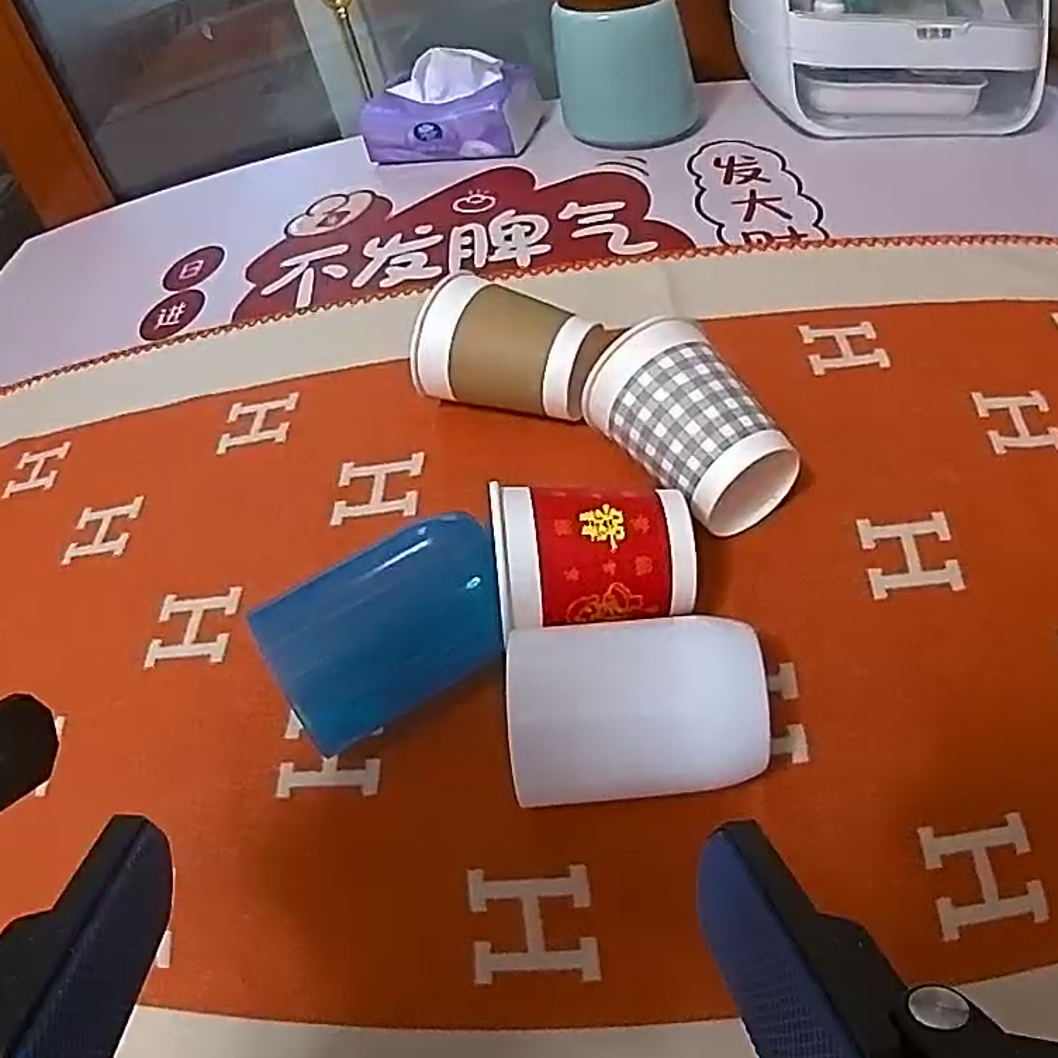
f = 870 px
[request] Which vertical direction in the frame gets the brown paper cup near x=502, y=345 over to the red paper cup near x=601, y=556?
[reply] Down.
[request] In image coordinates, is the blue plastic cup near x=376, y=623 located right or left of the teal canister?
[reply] Left.
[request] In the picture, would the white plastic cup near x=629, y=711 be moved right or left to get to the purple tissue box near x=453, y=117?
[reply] Left.
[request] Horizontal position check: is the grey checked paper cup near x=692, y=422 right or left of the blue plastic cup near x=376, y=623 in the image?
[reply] Right.
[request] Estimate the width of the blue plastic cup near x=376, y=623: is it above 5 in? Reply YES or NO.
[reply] NO.
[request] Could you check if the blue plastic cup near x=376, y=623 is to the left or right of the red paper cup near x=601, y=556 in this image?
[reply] Left.
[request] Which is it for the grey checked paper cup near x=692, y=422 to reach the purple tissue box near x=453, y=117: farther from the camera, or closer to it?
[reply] Farther.
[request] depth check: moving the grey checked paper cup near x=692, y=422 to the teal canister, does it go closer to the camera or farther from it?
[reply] Farther.
